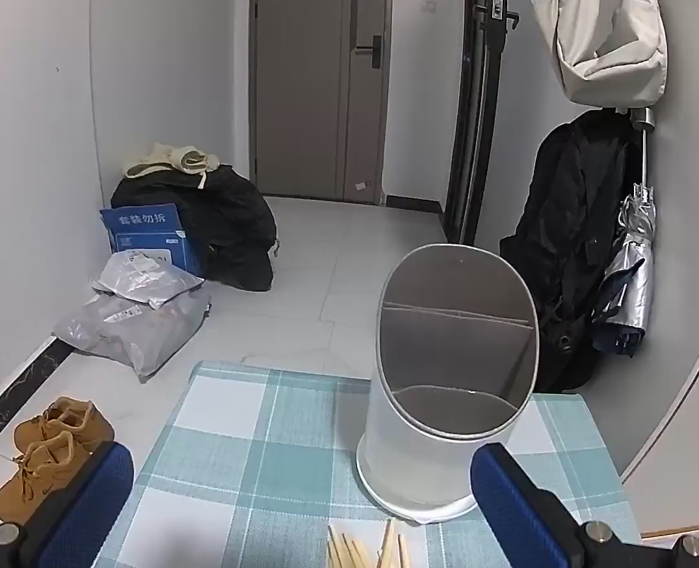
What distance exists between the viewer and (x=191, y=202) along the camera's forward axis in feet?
3.878

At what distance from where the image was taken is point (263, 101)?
7.697 feet

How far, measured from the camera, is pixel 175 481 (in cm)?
26.8

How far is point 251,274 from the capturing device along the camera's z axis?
1.384m

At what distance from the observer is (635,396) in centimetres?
44.1

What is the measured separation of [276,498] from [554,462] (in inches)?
10.30

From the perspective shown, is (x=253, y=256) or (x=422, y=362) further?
(x=253, y=256)

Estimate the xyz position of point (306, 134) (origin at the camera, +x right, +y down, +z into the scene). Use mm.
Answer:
(-250, -959, 2428)

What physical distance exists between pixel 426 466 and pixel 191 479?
18.5cm

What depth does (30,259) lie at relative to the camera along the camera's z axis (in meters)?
0.825

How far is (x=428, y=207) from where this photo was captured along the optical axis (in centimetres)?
253.6

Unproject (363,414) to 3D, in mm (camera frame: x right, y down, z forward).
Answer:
(15, 124, 371)

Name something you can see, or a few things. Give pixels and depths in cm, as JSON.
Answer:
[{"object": "blue-checked tablecloth", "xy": [235, 478], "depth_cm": 28.3}, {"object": "inner divider", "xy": [437, 394], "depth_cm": 24.0}, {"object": "black bag", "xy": [222, 224], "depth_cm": 126.0}, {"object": "blue box", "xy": [151, 238], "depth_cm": 120.2}, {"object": "black jacket", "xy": [573, 257], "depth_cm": 48.7}]

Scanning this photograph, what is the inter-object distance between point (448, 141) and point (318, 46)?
0.983 meters

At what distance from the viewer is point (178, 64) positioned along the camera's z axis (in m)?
1.503

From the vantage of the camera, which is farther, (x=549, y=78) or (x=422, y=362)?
(x=549, y=78)

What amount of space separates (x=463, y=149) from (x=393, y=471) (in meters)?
2.088
